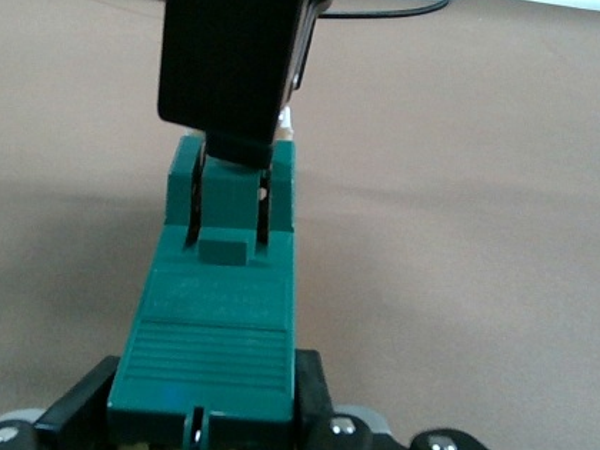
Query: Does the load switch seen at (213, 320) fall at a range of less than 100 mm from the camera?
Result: No
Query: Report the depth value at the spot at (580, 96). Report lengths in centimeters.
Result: 37.2 cm
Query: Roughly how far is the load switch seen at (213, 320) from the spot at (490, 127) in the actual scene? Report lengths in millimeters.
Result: 236 mm
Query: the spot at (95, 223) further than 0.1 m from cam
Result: Yes
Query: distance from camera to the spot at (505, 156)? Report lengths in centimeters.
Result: 29.5 cm
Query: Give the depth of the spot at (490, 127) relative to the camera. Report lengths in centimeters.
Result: 32.3 cm
